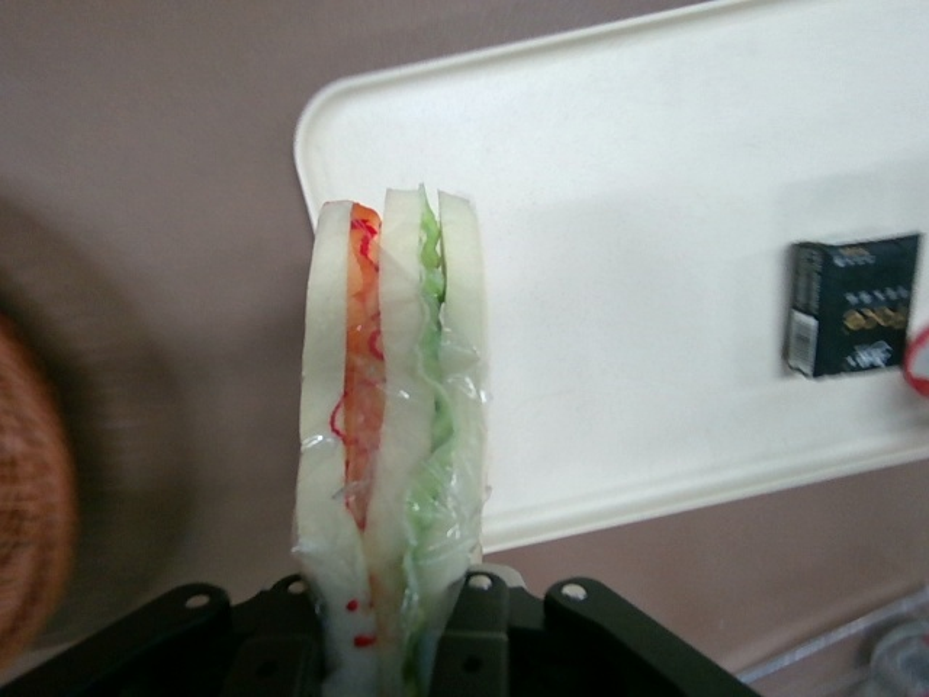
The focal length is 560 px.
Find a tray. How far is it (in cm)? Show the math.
Pixel: (653, 218)
Opposite edges: (600, 27), (703, 505)
Size in pixels = √((703 - 600)² + (505 - 27)²) = 489 px
Real size ≈ 27.5 cm
Depth = focal length · real size / size in pixels = 560 · 27.5 / 489 = 31.5 cm
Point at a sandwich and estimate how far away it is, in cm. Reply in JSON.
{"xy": [389, 436], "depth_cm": 13.1}
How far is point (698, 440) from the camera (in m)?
0.335
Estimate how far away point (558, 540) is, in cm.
35.2
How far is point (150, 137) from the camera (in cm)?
27.1
